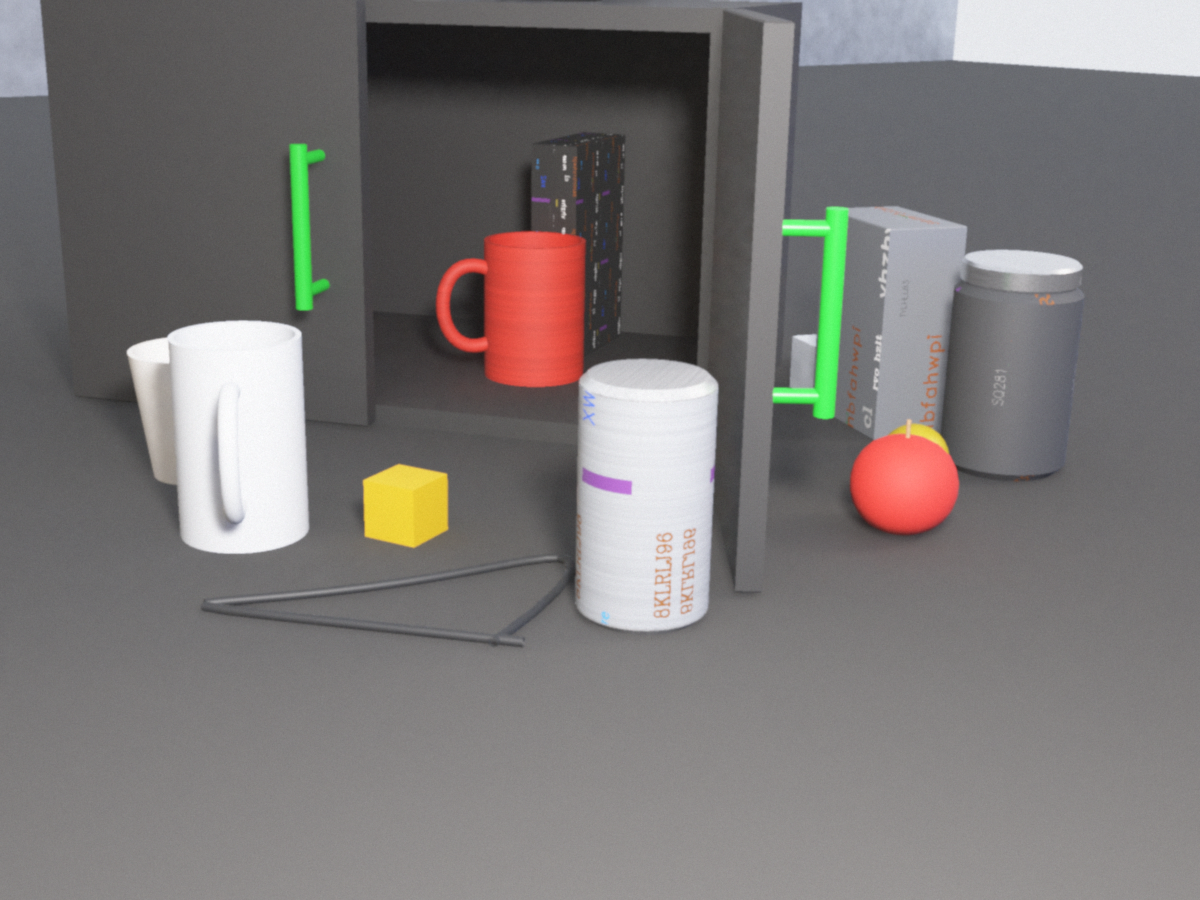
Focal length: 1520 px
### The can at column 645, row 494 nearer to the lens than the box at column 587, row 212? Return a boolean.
True

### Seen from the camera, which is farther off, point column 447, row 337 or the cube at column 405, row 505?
Point column 447, row 337

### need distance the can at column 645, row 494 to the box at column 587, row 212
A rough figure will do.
Approx. 50 cm

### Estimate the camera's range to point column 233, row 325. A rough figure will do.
Approx. 85 cm

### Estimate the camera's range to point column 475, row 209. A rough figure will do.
Approx. 129 cm

